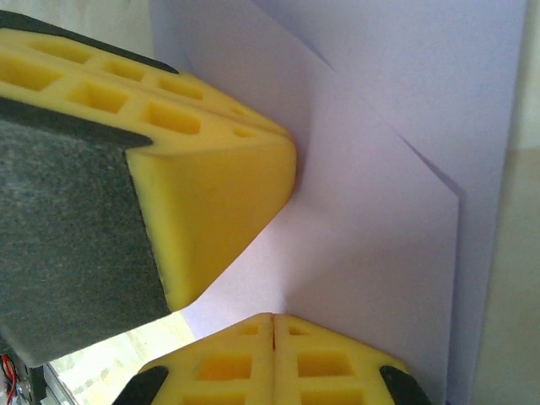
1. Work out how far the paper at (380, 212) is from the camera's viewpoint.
71 millimetres
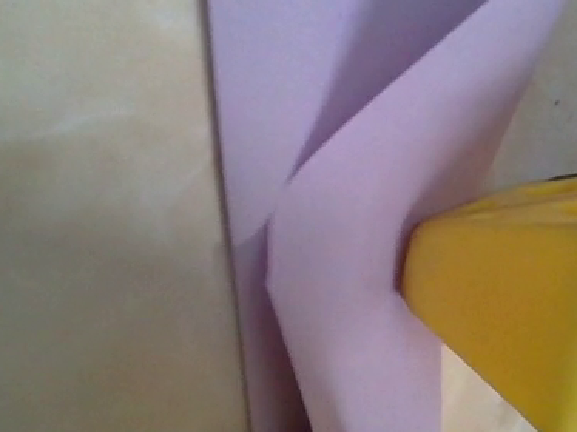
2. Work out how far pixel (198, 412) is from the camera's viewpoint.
80 millimetres
